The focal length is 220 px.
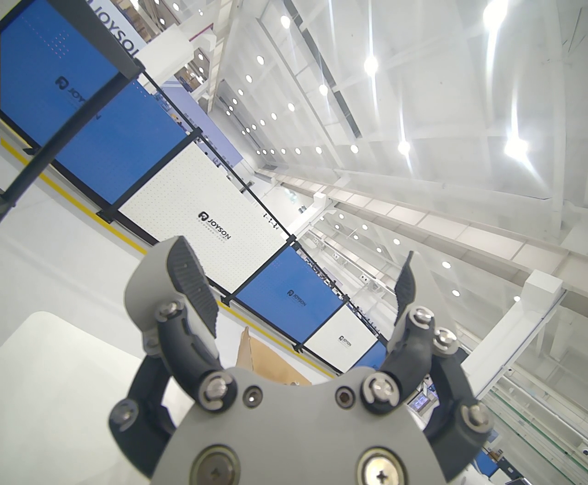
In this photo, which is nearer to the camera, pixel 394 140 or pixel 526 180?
pixel 526 180

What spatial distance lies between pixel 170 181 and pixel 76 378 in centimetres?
209.0

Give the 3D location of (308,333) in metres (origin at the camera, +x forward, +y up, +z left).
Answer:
(3.514, -1.454, -0.135)

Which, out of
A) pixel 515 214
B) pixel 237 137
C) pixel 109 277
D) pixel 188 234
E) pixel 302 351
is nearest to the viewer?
pixel 109 277

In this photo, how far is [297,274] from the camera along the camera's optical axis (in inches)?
118.78

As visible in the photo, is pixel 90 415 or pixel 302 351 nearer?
pixel 90 415

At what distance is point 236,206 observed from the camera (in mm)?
2393

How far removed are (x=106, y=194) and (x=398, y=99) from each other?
27.191ft

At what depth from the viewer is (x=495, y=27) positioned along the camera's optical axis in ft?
12.76

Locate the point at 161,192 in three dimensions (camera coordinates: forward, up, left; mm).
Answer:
(2081, 486, 1335)

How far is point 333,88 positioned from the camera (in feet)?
27.76

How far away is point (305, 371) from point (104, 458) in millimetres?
3231

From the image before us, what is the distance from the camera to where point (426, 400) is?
6.29 m

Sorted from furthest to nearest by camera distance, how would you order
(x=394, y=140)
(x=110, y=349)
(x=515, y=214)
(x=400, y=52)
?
(x=394, y=140), (x=515, y=214), (x=400, y=52), (x=110, y=349)

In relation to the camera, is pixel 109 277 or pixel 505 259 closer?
pixel 109 277

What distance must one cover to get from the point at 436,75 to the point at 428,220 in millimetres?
5146

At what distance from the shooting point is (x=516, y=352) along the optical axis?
5.78 meters

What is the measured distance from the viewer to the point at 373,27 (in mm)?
5776

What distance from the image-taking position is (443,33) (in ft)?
15.55

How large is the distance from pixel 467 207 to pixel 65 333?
10.13 meters

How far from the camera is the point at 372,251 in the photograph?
11.86 meters

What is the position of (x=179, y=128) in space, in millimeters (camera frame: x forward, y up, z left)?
(1944, 1043, 1093)

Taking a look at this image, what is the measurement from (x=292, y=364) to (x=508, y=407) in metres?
9.41
